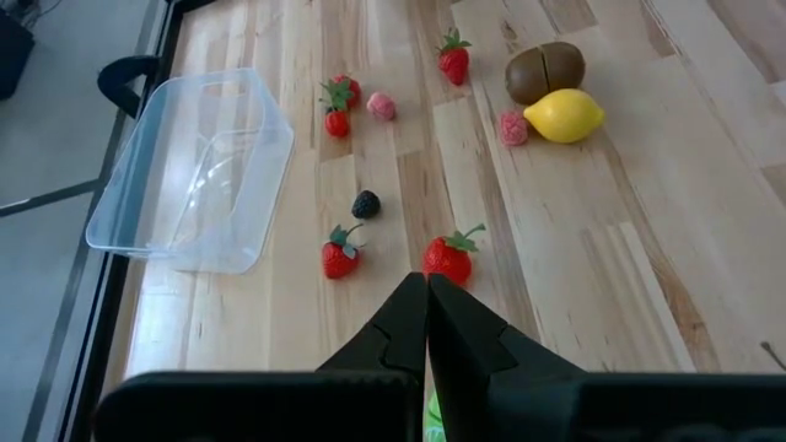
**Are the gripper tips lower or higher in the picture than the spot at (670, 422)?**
higher

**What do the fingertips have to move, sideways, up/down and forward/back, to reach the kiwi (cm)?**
11.2 right / 6.3 up / 25.6 forward

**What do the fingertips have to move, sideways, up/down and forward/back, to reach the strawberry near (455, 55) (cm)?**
4.5 right / 7.8 up / 31.7 forward

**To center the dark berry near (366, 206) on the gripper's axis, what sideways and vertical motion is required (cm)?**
3.7 left / 4.9 down

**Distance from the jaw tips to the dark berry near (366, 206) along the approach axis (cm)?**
23.8

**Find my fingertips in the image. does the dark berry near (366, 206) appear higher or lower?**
higher

